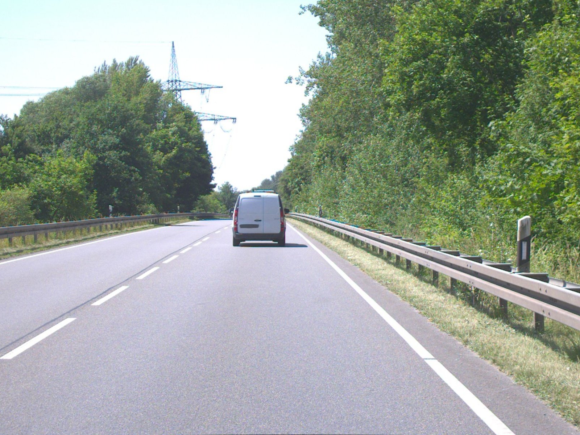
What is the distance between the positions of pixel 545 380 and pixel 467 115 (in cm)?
2777

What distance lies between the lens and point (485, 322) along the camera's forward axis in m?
14.2

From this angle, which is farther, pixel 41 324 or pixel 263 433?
pixel 41 324

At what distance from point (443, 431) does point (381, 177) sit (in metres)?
42.4

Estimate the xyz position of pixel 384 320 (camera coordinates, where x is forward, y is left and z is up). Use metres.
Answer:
(15.48, -1.18, -1.28)

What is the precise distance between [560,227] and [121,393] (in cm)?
1600

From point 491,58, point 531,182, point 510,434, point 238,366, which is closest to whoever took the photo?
point 510,434

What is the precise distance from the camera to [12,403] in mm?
9288

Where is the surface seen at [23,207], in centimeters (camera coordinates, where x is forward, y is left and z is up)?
(5152, 1106, 43)

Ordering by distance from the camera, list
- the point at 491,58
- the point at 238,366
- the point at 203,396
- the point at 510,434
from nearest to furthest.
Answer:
the point at 510,434
the point at 203,396
the point at 238,366
the point at 491,58

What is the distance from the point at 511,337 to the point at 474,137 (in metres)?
29.4

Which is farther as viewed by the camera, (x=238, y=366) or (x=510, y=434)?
(x=238, y=366)

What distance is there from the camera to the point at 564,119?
86.9 ft

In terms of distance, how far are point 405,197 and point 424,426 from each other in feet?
133

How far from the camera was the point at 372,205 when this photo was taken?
5166 cm

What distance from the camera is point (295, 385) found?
10.1 meters

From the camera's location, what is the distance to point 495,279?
559 inches

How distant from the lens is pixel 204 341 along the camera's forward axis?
13204mm

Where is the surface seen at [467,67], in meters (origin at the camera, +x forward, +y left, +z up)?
(37.18, -5.32, 4.47)

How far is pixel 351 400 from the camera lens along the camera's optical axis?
9.39 m

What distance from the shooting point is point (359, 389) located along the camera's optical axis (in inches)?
399

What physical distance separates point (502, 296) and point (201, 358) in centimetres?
347

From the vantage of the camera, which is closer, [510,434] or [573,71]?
[510,434]
